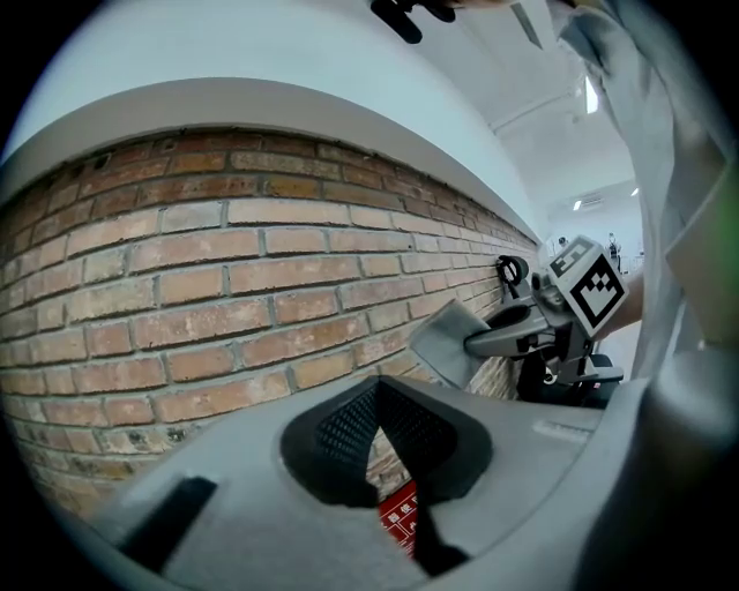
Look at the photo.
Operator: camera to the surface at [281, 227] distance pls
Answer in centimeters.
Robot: 27.9 cm, roughly.
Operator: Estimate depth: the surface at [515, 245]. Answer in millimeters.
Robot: 1229 mm from the camera.
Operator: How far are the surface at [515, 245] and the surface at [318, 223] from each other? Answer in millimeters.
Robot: Straight line: 1649 mm.
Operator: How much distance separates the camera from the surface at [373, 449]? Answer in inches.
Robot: Its depth is about 12.5 in.
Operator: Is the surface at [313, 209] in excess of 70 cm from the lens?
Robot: No.
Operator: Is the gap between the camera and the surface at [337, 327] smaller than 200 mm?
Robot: No.
